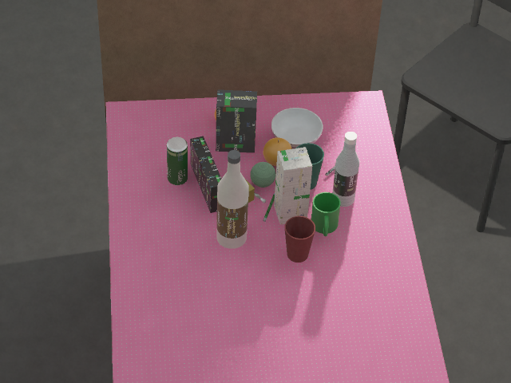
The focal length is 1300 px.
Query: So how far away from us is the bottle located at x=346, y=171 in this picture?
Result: around 10.7 ft
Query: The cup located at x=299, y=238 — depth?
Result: around 10.7 ft
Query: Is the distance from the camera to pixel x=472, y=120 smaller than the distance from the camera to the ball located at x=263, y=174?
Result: no
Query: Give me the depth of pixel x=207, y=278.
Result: around 10.5 ft
